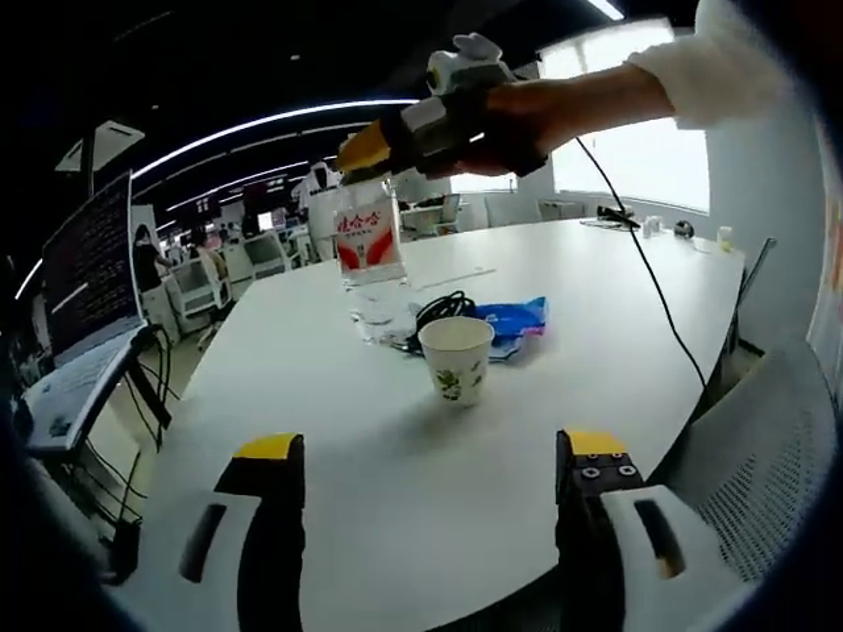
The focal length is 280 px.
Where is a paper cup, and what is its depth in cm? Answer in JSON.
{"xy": [456, 358], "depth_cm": 25.0}
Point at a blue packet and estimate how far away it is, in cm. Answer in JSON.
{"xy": [516, 320], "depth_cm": 38.6}
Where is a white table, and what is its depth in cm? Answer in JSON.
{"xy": [395, 500], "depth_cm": 19.0}
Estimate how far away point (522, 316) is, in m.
0.388
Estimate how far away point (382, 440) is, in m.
0.254
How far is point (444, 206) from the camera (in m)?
3.435
